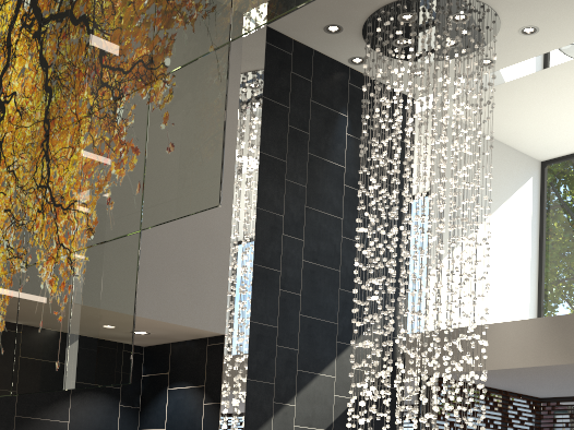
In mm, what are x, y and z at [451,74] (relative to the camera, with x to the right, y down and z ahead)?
(1733, -1443, 10750)

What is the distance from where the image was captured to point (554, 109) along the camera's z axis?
37.8ft

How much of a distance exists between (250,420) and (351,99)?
3.75 meters

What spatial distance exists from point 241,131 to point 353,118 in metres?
1.66

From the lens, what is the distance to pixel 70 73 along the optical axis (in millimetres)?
4134

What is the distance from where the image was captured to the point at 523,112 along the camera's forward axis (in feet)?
38.2

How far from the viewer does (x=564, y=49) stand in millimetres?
10167

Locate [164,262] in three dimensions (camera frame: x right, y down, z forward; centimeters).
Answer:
(-109, 41, 836)

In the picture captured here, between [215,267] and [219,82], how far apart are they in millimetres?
5549

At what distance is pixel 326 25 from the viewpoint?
9.81 meters

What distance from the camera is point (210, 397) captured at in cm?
864

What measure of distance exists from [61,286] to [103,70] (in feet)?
2.89

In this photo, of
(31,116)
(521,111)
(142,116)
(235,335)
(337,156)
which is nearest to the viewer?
(142,116)

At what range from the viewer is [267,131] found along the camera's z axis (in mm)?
9582

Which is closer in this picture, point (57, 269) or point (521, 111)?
point (57, 269)

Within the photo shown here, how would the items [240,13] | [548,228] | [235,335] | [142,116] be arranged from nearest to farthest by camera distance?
[240,13], [142,116], [235,335], [548,228]

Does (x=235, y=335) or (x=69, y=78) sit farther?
(x=235, y=335)

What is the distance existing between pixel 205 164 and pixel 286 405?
6154 millimetres

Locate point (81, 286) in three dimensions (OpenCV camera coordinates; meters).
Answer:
(-0.81, 0.28, 3.69)

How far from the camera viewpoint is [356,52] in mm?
10334

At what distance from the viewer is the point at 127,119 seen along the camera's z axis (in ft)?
12.2

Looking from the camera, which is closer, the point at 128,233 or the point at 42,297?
the point at 128,233

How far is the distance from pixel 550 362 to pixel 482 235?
104 inches
